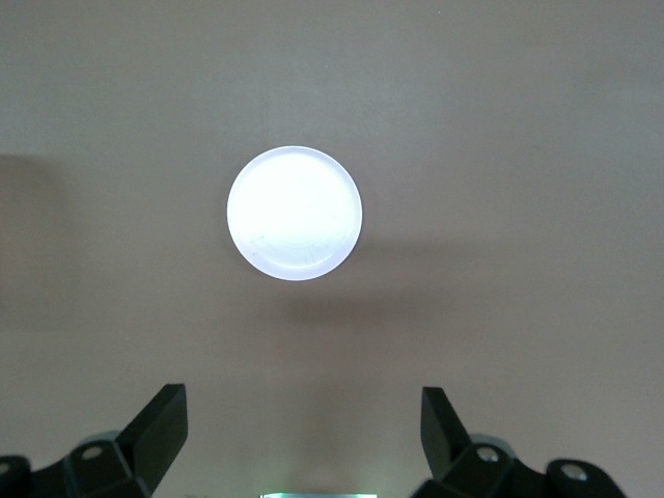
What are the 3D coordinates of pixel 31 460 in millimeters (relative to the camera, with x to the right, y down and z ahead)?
(-491, 340, 646)

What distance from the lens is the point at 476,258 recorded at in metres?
0.58

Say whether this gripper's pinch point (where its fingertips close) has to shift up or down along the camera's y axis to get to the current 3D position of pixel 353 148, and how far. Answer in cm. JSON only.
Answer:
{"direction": "up", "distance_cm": 19.9}

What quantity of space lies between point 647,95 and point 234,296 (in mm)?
632

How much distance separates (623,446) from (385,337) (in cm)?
42.9

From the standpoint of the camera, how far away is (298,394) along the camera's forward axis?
0.62 meters

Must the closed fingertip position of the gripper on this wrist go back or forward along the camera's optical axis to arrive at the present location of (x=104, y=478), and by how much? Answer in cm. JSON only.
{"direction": "back", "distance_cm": 6.8}

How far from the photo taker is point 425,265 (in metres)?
0.58

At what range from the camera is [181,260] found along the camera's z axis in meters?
0.58

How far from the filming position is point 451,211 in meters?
0.56

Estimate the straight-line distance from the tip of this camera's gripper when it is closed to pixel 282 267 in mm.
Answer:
416

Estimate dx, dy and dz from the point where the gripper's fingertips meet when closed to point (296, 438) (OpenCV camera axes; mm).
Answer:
(-50, 240, 474)

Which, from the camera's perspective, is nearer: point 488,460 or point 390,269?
point 488,460

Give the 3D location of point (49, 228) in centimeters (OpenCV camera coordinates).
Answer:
(-41.0, -3.1, 57.1)

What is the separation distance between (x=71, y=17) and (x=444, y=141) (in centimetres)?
51.6

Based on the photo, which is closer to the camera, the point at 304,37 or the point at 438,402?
the point at 438,402

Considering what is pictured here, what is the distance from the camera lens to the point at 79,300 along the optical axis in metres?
0.59

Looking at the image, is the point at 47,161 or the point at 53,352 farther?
the point at 53,352

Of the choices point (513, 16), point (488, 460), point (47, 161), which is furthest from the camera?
point (47, 161)

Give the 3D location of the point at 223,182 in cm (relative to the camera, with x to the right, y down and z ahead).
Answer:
(-15.4, -9.5, 55.8)

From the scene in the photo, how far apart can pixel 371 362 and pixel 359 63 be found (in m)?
0.43

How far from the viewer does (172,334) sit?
1.979 ft

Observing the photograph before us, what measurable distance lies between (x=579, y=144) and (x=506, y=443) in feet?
1.53

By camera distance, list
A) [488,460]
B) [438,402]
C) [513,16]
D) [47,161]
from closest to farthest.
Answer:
[488,460] → [438,402] → [513,16] → [47,161]

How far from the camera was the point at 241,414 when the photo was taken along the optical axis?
630 millimetres

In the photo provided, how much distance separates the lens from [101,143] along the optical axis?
547 millimetres

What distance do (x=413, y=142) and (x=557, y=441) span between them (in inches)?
20.70
